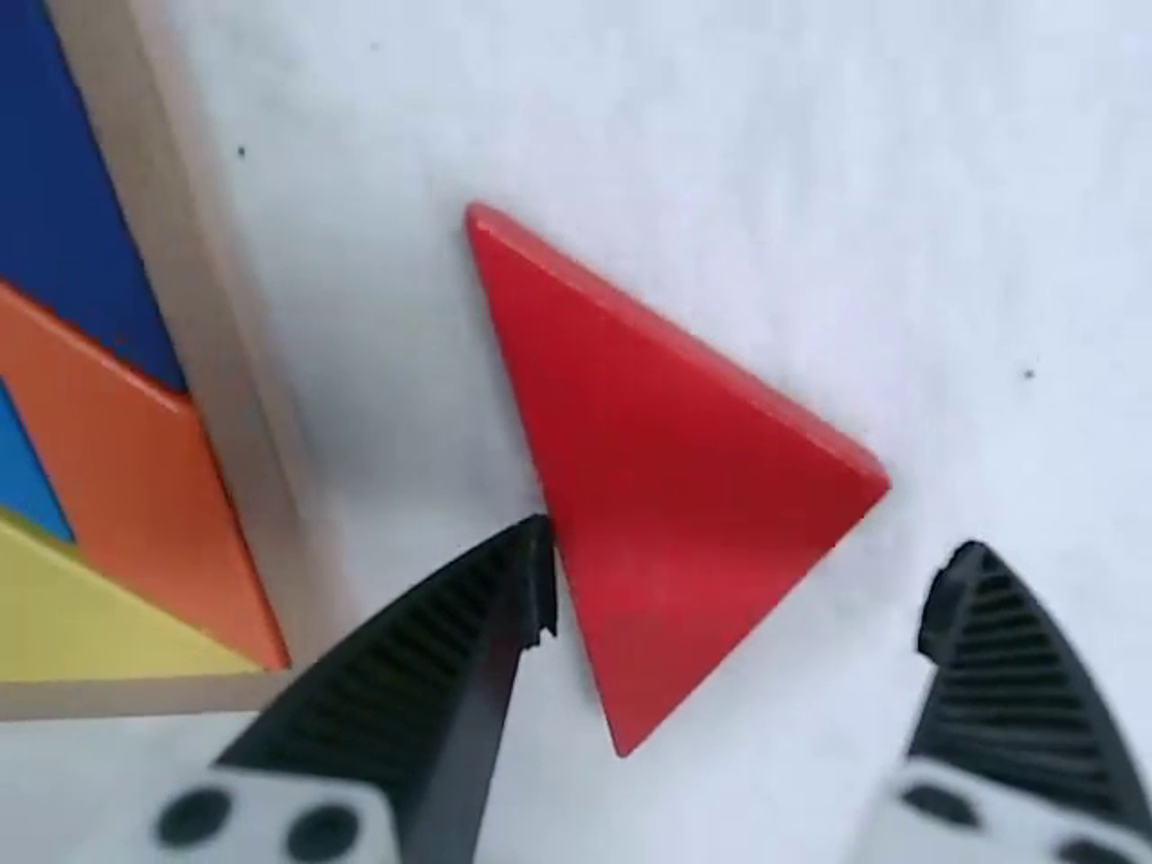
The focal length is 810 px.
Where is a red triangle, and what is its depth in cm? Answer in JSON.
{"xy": [666, 486], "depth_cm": 11.8}
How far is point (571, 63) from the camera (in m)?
0.100
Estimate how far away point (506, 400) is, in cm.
12.1
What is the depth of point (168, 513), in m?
0.121
